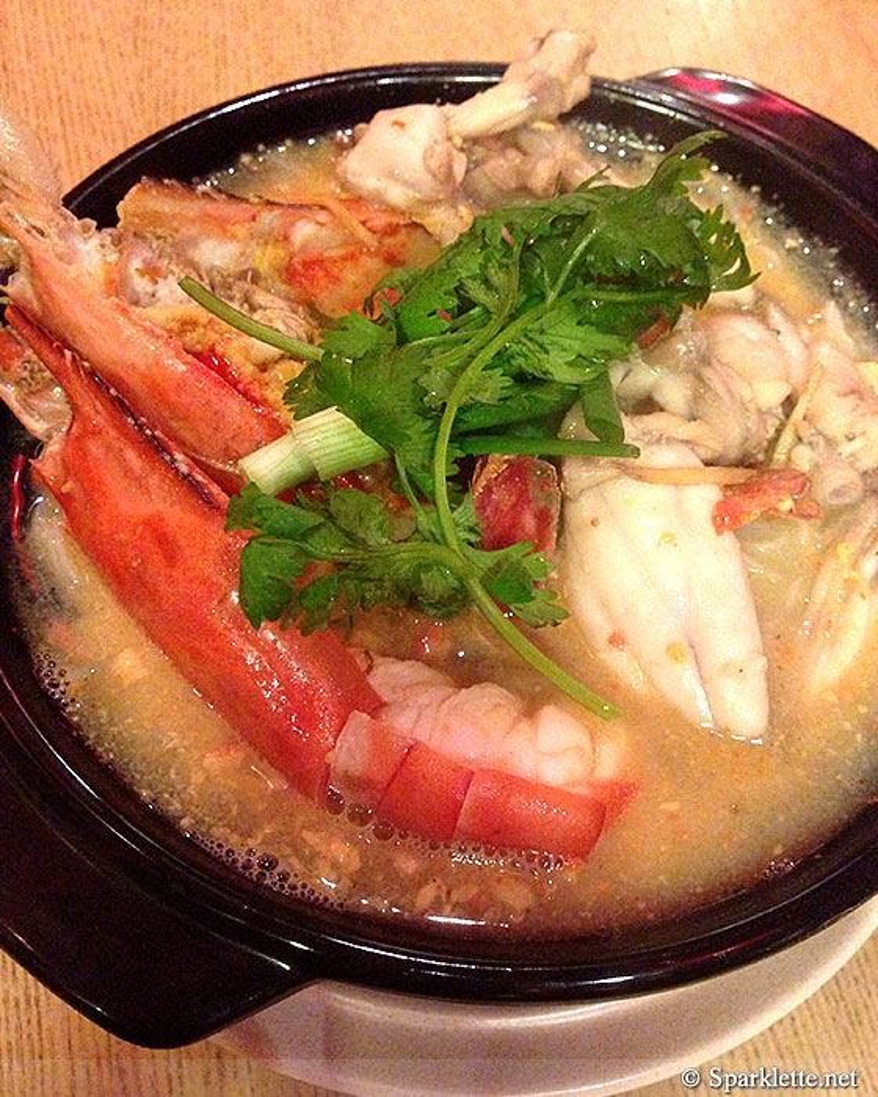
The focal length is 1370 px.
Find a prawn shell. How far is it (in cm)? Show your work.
Pixel: (192, 585)
Opposite edges: (8, 312), (323, 787)
Apparent size = √((323 - 8)² + (787 - 312)²) = 570 px
Real size ≈ 10.3 cm
Depth = focal length × real size / apparent size = 1370 × 10.3 / 570 = 24.8 cm
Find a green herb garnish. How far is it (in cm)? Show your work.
Pixel: (471, 400)
Opposite edges: (259, 621), (711, 132)
Apparent size = √((711 - 259)² + (621 - 132)²) = 666 px
Real size ≈ 11.6 cm
Depth = focal length × real size / apparent size = 1370 × 11.6 / 666 = 23.9 cm
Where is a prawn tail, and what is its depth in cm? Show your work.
Pixel: (458, 796)
Opposite edges: (333, 759), (599, 834)
Apparent size = √((599 - 333)² + (834 - 759)²) = 276 px
Real size ≈ 4.7 cm
Depth = focal length × real size / apparent size = 1370 × 4.7 / 276 = 23.3 cm
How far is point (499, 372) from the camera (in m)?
0.235
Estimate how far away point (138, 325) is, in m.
0.254
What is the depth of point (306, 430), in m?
0.243
